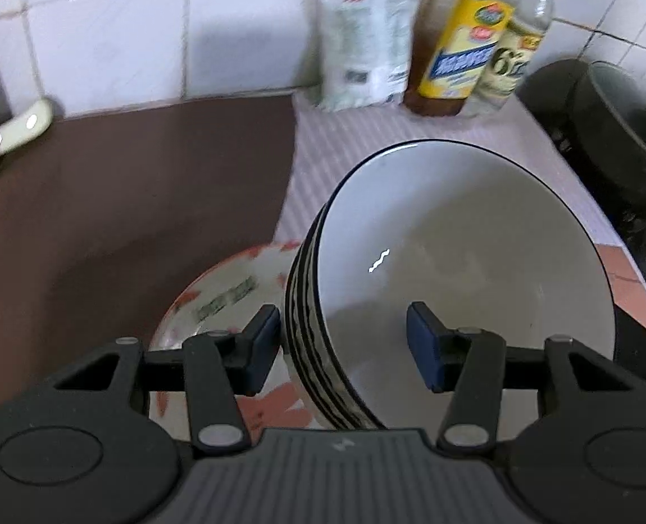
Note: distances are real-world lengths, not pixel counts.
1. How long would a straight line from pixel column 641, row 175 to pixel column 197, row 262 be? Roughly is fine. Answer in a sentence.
distance from pixel column 641, row 175 to pixel column 197, row 262 is roughly 52 centimeters
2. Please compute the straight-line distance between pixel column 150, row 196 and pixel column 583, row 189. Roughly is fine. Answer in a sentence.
Pixel column 150, row 196 and pixel column 583, row 189 are 53 centimeters apart.
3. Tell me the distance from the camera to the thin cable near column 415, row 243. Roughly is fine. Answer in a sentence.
I don't see the thin cable anywhere in the frame.
